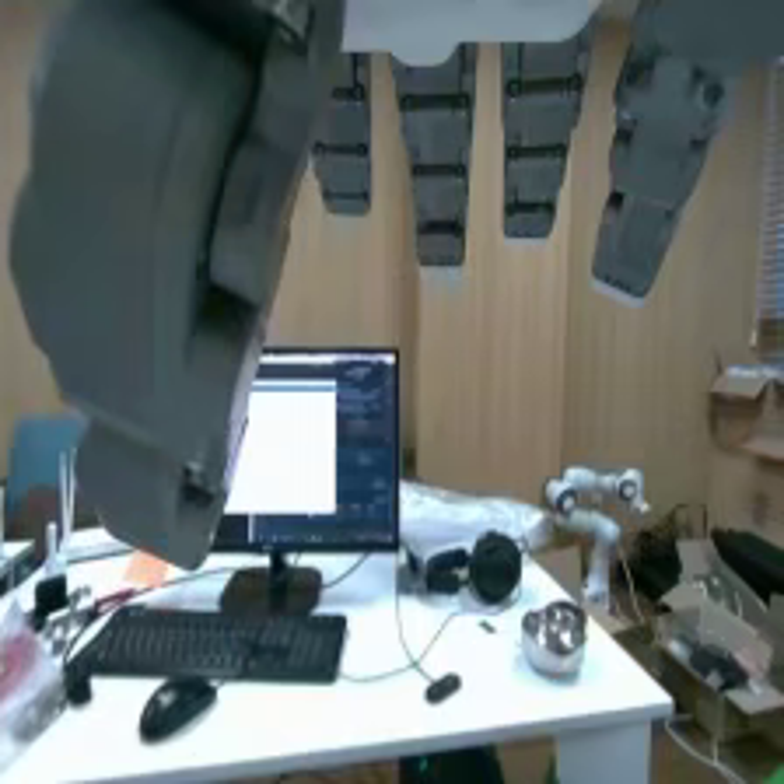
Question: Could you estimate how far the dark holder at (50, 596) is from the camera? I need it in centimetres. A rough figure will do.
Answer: That's 94 cm.

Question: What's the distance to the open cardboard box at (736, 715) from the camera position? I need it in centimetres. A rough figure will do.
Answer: 178 cm or so.

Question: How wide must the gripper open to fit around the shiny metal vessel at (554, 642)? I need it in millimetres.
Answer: Approximately 104 mm.

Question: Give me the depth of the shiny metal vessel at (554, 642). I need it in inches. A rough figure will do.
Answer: 32 in from the camera.

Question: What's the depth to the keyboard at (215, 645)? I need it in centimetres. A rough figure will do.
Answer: 83 cm, roughly.

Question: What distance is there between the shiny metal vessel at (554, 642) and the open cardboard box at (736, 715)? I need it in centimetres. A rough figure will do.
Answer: It's about 151 cm.

